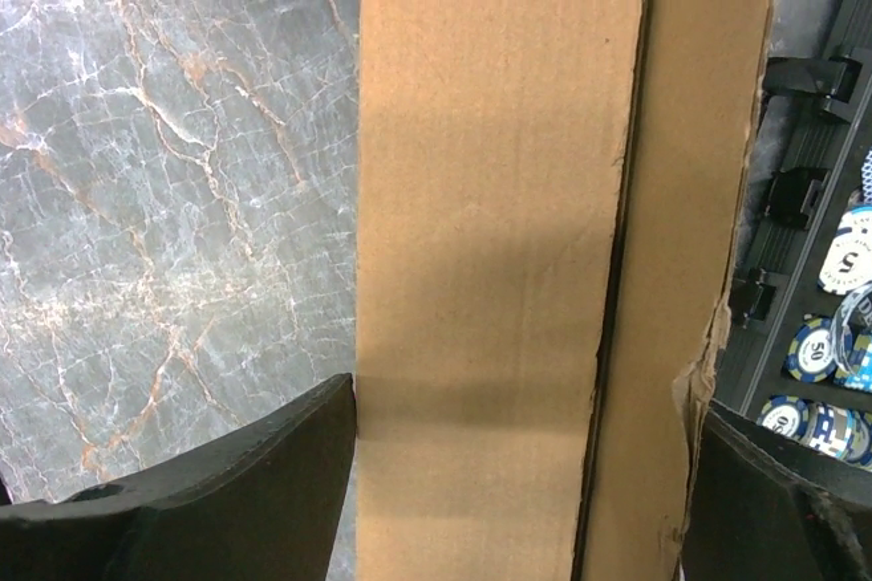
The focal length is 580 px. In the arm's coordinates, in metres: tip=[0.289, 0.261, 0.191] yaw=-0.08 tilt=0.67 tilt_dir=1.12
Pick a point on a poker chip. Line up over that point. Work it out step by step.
Poker chip: at (783, 417)
Spot straight below the gripper: (503, 384)
Offset right in the image ≈ 0.211 m
Offset up in the image ≈ -0.094 m
Image right, in the arm's axes = (cos(yaw), sin(yaw)) = (cos(-0.08), sin(-0.08)) = (0.997, -0.080)
Image up, in the arm's axes = (-sin(yaw), cos(yaw)) = (0.080, 0.997)
Move = offset right × image right + offset up × image up = 0.211 × (0.997, -0.080) + (-0.094) × (0.080, 0.997) = (0.203, -0.111) m
New position = tip + move = (0.289, 0.261) + (0.203, -0.111) = (0.492, 0.150) m
Length of the move = √(0.203² + (-0.111)²) = 0.231 m
Lined up to begin with (within 0.02 m)? 0.231 ≥ 0.02, so no
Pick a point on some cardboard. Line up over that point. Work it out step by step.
Cardboard: at (556, 116)
Spot straight below the gripper: (503, 384)
Offset right in the image ≈ 0.010 m
Offset up in the image ≈ 0.066 m
Image right, in the arm's axes = (cos(yaw), sin(yaw)) = (cos(-0.08), sin(-0.08)) = (0.997, -0.080)
Image up, in the arm's axes = (-sin(yaw), cos(yaw)) = (0.080, 0.997)
Move = offset right × image right + offset up × image up = 0.010 × (0.997, -0.080) + 0.066 × (0.080, 0.997) = (0.015, 0.065) m
New position = tip + move = (0.289, 0.261) + (0.015, 0.065) = (0.304, 0.326) m
Length of the move = √(0.015² + 0.065²) = 0.067 m
Lined up to begin with (within 0.02 m)? 0.067 ≥ 0.02, so no
